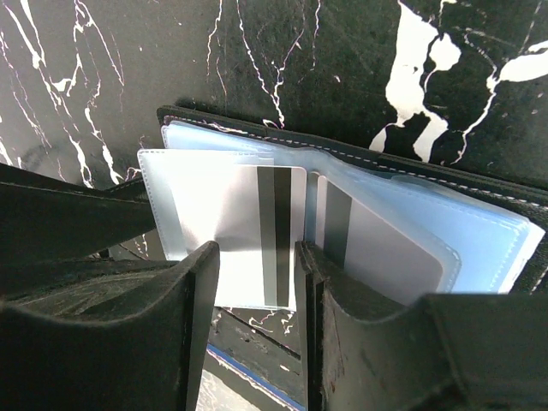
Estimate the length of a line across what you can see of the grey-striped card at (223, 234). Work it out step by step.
True size ≈ 5.6 cm
Edges: (182, 232), (301, 238)
Size in pixels = √((301 - 182)² + (238 - 232)²) = 119 px
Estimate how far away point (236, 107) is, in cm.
13.4
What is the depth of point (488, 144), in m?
0.09
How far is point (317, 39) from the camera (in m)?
0.10
